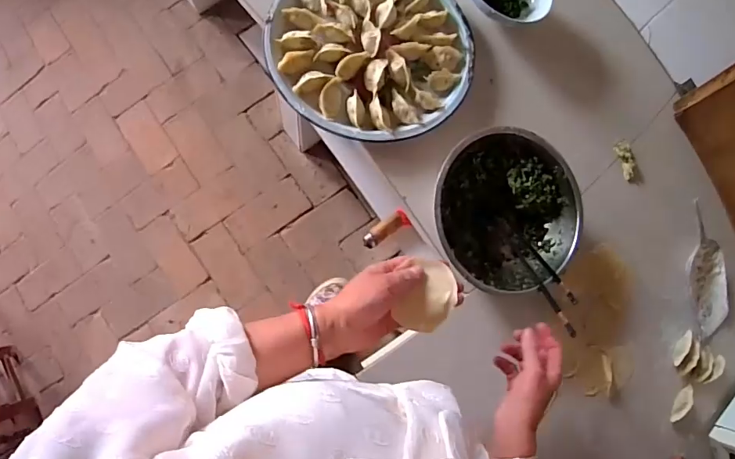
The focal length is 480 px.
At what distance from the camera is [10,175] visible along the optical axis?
4.268 ft

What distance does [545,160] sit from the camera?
641mm

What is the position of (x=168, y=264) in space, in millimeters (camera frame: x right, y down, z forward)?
(-575, 108, 1316)

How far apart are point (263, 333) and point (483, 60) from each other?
532 millimetres

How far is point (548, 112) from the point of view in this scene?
2.350 ft

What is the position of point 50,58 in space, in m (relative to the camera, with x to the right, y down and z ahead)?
(-1.083, -0.611, 1.343)

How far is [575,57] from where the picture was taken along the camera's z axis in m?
0.715

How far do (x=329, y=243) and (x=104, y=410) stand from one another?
3.660 ft

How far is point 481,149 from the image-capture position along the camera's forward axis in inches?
25.28

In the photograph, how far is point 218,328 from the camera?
1.362ft

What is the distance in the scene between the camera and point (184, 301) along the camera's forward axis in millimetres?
1303

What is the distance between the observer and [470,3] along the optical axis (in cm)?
70.0

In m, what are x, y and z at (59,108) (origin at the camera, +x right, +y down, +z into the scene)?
(-1.014, -0.411, 1.335)

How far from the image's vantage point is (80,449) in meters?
0.210
